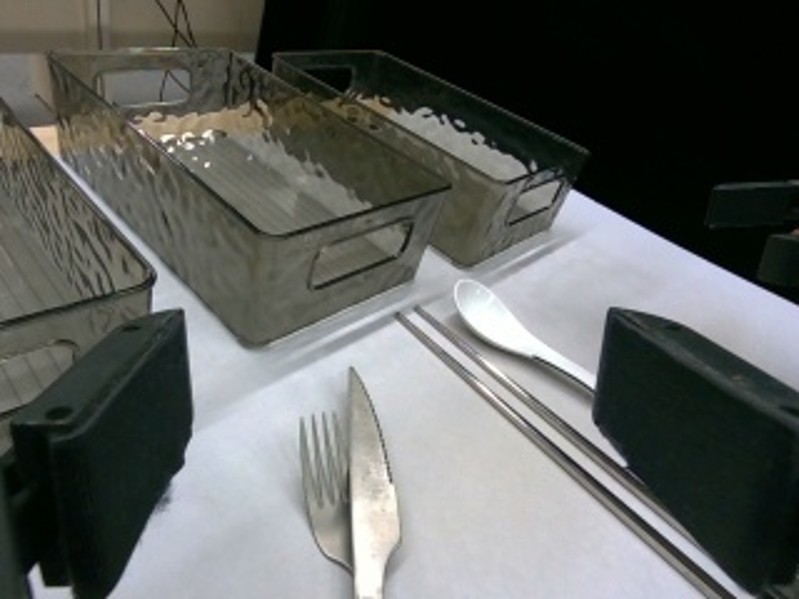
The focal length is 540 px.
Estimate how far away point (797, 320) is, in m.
0.483
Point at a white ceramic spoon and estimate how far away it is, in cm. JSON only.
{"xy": [485, 313], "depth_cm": 35.6}
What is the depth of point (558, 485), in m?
0.276
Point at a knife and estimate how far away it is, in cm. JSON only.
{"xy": [375, 507], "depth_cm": 23.0}
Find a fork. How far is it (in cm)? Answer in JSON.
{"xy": [323, 450], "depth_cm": 26.1}
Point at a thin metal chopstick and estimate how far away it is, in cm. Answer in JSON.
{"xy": [670, 552], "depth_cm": 25.7}
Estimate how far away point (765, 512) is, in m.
0.067
